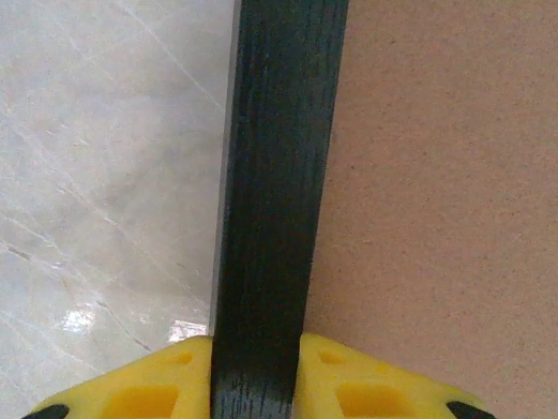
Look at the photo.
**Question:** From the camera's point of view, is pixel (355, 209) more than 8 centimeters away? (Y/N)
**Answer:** Y

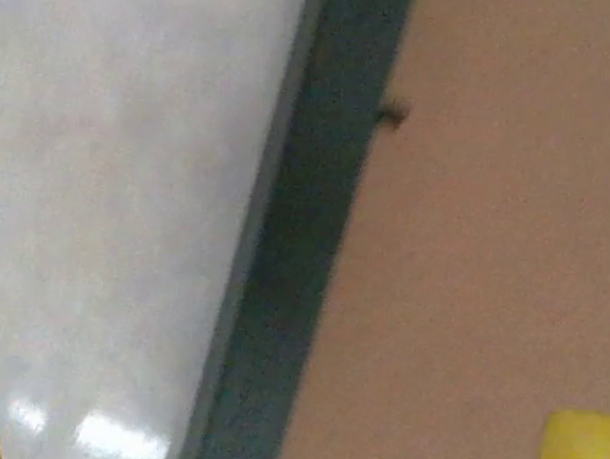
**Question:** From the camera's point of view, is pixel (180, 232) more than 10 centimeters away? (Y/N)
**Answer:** Y

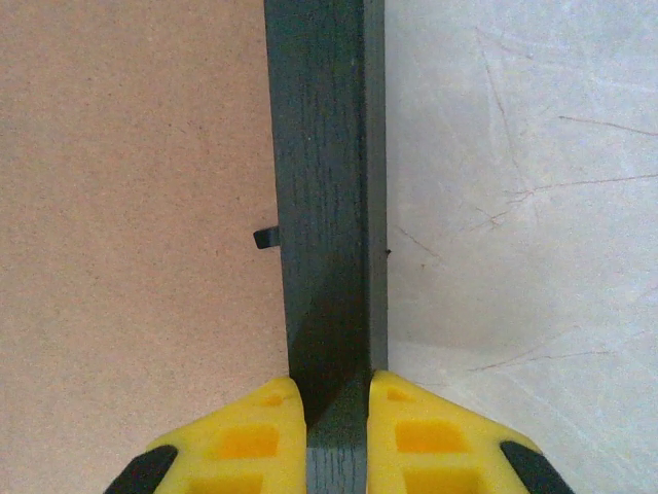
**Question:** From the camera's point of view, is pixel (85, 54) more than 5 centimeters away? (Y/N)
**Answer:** Y

